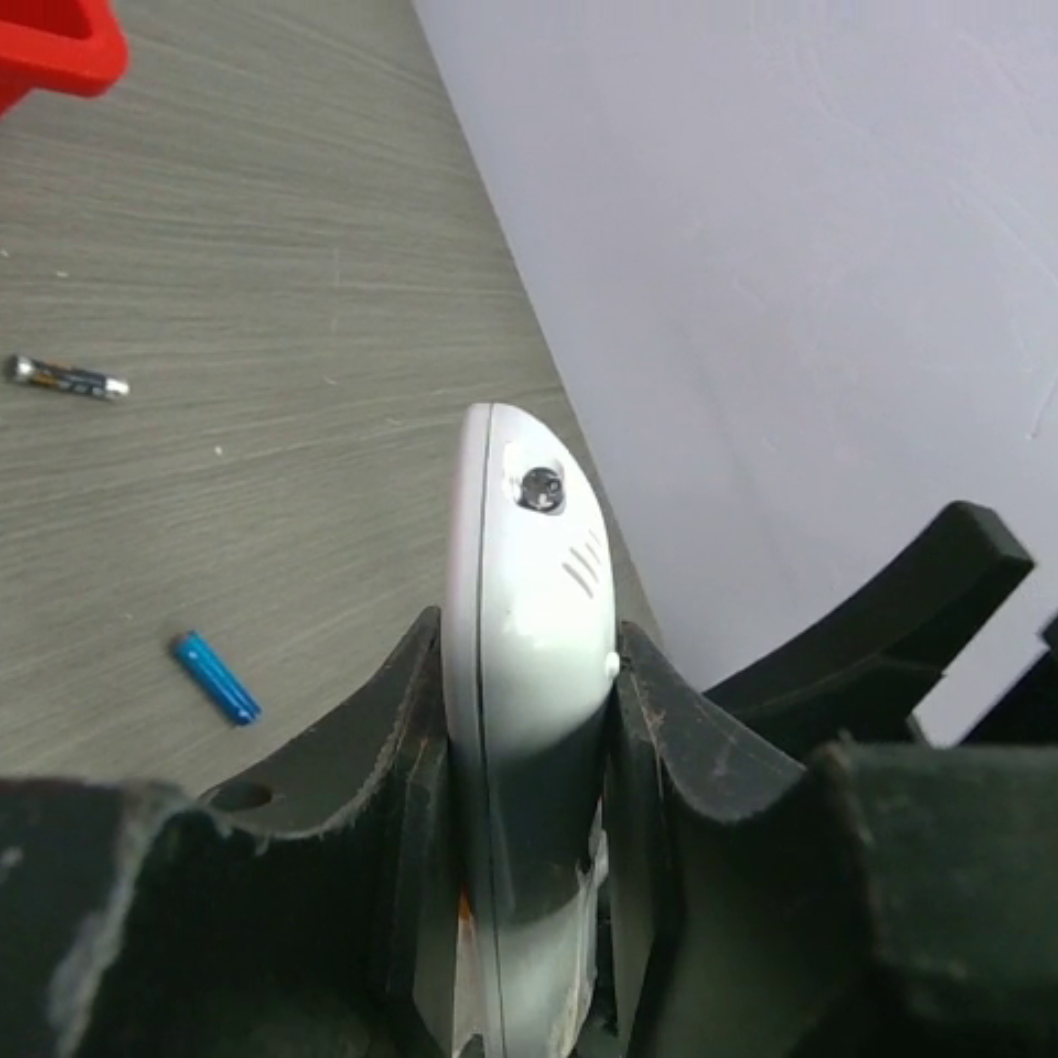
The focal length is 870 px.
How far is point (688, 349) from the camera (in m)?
0.691
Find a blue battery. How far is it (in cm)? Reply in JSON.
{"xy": [195, 655], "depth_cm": 32.7}
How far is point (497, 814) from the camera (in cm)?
10.4
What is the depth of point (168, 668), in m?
0.324
